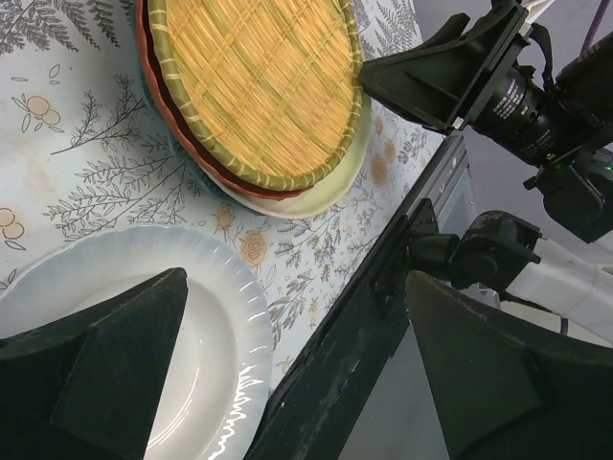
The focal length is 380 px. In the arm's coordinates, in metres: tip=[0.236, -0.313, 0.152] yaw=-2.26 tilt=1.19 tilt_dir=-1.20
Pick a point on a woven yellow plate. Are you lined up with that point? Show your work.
Woven yellow plate: at (261, 74)
Going straight down, the gripper lands at: (134, 270)
Error right in the image ≈ 0.054 m
Error up in the image ≈ 0.130 m
Image right, in the arm's axes = (cos(yaw), sin(yaw)) = (cos(-2.26), sin(-2.26)) = (-0.636, -0.772)
Image up, in the arm's axes = (-sin(yaw), cos(yaw)) = (0.772, -0.636)
Move = error right × image right + error up × image up = 0.054 × (-0.636, -0.772) + 0.130 × (0.772, -0.636) = (0.066, -0.124) m
Goal = tip + move = (0.236, -0.313) + (0.066, -0.124) = (0.302, -0.437) m
Length of the move = √(0.066² + (-0.124)²) = 0.140 m
Lined up (within 0.02 m)? 0.140 ≥ 0.02, so no
